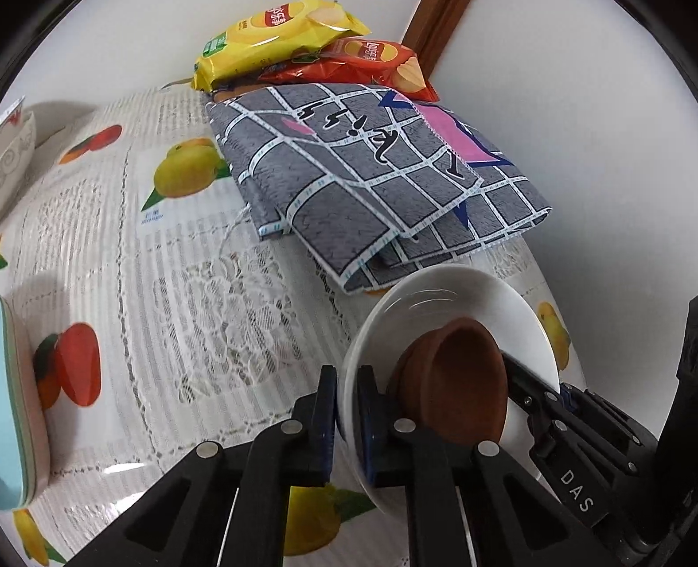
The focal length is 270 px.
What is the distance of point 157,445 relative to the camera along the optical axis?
94 millimetres

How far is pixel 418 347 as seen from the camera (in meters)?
0.10

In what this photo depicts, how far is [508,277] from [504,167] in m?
0.11

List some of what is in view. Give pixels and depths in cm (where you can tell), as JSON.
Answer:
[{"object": "brown saucer", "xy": [461, 382], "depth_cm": 12.0}, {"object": "white plate", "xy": [461, 298], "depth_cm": 12.7}, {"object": "folded grey checked cloth", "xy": [372, 173], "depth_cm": 17.4}, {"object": "yellow chip bag", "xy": [278, 31]}]

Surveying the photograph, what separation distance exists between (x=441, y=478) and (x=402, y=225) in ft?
0.45

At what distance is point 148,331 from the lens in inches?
4.67

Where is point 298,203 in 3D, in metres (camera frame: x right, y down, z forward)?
(-0.024, -0.038, 0.124)

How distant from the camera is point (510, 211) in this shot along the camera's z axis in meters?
0.20

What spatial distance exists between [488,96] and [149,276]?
0.49 metres

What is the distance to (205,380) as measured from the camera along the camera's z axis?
0.12 meters

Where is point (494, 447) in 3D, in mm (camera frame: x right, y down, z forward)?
(43, 47, 60)

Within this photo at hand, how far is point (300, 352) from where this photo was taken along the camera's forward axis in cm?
14.0

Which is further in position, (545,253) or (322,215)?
(545,253)

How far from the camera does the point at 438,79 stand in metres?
0.38

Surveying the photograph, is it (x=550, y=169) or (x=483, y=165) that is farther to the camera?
(x=550, y=169)

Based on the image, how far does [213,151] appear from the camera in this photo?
0.18 meters

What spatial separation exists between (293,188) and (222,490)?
0.13m

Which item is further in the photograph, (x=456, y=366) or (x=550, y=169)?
(x=550, y=169)
